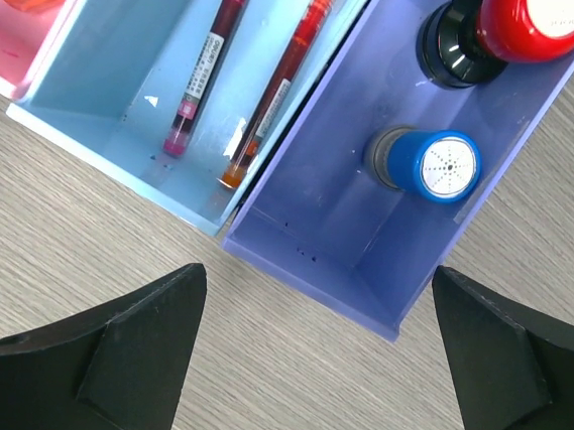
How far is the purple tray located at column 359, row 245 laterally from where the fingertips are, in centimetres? Estimate: 2.2 centimetres to the right.
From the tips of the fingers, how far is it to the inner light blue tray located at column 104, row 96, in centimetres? That's about 11.9 centimetres.
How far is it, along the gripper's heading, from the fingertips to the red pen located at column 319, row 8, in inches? I'd say 4.7 inches.
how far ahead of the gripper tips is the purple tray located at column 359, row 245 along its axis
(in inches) Around 2.0 inches forward.
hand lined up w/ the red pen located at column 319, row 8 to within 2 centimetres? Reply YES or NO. NO
